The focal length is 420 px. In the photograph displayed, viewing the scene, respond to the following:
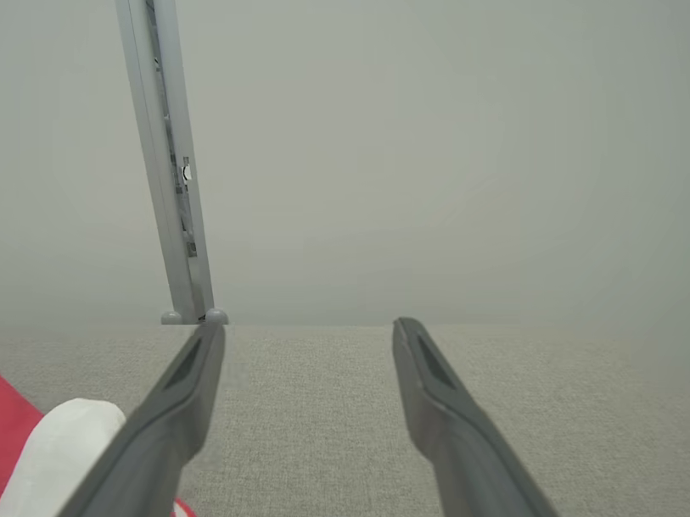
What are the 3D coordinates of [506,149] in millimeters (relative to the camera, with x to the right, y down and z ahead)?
(229, -156, 627)

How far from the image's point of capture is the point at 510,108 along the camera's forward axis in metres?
0.60

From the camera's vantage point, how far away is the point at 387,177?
63.9 centimetres

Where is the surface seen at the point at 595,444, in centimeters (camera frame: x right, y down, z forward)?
(16.6, 12.5, 29.3)

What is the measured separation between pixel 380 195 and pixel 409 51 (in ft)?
0.66

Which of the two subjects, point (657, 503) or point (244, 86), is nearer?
point (657, 503)

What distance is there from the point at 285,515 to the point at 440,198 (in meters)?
0.52

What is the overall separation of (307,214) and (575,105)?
0.40m

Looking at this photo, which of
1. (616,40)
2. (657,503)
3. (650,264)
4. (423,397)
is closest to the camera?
(423,397)

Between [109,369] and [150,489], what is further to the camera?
[109,369]

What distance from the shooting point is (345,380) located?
13.48 inches

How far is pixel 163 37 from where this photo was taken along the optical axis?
1.809ft

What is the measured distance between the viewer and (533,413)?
319 mm

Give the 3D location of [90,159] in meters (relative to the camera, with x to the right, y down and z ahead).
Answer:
(-0.389, -0.151, 0.600)

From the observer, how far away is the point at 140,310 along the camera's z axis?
70.8cm

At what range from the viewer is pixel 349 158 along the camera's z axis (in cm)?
62.5

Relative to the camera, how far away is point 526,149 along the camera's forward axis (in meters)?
0.63

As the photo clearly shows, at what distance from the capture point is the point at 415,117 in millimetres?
604

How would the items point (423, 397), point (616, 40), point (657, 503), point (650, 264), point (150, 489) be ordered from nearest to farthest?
point (150, 489) → point (423, 397) → point (657, 503) → point (616, 40) → point (650, 264)

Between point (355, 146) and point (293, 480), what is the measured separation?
0.48 m

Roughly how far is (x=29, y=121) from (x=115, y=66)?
6.45 inches

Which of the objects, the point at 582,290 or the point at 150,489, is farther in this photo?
the point at 582,290

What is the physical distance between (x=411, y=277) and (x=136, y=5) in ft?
1.86
